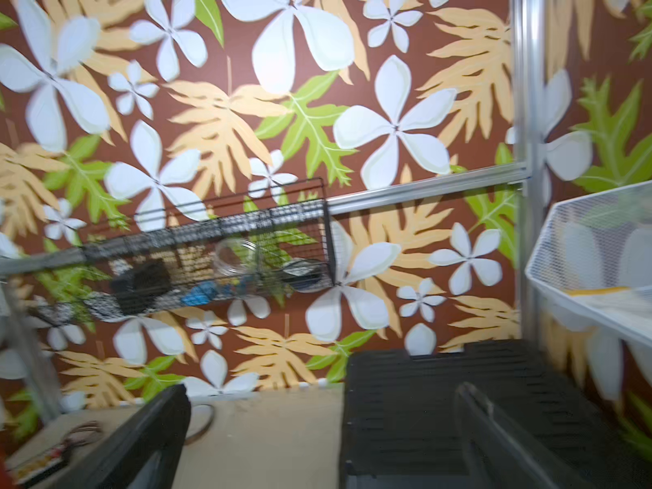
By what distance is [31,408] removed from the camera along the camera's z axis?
2.256ft

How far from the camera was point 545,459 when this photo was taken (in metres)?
0.066

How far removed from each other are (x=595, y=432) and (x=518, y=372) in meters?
0.115

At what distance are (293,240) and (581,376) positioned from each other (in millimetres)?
566

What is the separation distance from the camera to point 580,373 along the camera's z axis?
0.495 meters

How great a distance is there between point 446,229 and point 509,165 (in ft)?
0.491

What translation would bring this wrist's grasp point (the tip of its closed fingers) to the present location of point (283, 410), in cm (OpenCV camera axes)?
(-8.9, 28.3, 49.3)

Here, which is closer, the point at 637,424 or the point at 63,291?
the point at 637,424

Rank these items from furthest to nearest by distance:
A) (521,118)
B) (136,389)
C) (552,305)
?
(136,389), (552,305), (521,118)

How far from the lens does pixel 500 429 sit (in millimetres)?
75

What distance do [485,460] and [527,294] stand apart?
2.003 ft

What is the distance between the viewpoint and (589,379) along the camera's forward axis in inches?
18.82

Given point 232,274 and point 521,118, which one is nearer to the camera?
point 232,274

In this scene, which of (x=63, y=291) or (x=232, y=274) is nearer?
(x=232, y=274)

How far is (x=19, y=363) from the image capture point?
2.218 ft

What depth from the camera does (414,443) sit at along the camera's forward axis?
0.392m

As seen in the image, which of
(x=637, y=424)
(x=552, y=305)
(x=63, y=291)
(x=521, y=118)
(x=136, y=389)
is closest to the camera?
(x=637, y=424)

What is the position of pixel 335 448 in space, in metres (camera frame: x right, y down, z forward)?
(0.017, 0.339, 0.490)

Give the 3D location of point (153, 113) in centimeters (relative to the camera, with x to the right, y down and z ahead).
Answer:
(-34.9, -24.7, 53.9)

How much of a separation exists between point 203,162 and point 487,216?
0.582 m

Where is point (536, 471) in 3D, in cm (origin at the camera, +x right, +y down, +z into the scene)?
(4.7, 4.8, 6.4)

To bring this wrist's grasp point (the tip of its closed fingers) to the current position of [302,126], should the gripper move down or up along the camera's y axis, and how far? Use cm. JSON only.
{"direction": "up", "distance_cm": 26.3}

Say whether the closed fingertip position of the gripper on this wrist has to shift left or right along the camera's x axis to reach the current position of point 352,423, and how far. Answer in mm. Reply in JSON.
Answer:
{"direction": "right", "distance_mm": 44}

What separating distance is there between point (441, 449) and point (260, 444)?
33.2 centimetres

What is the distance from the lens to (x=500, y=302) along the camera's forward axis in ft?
1.963

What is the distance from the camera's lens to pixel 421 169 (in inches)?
21.28

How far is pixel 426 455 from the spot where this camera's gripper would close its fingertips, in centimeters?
37.7
